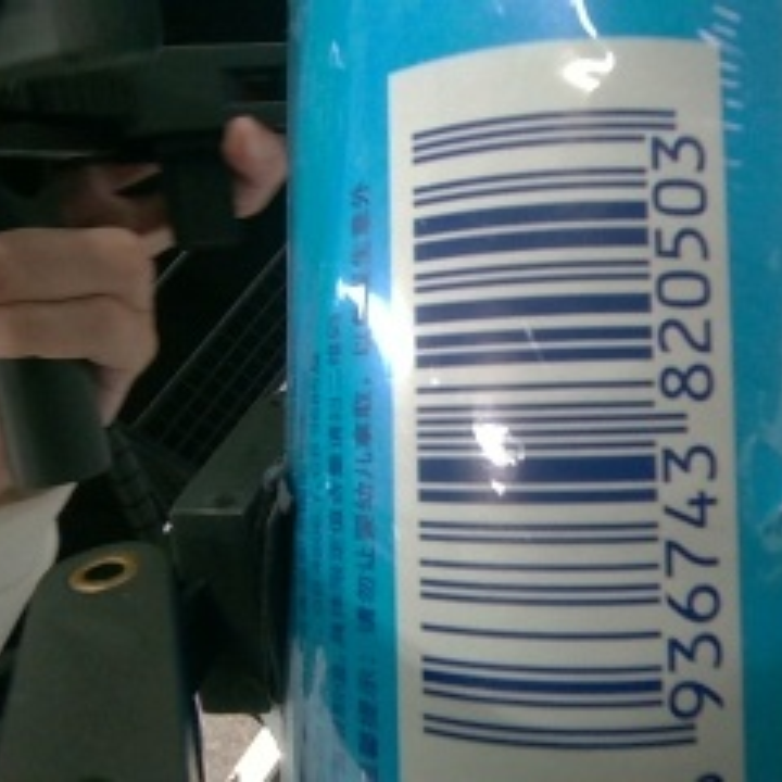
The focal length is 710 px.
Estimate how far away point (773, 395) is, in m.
0.058
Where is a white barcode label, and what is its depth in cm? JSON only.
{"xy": [571, 643], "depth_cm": 5.4}
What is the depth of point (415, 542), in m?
0.058
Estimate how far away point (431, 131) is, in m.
0.058
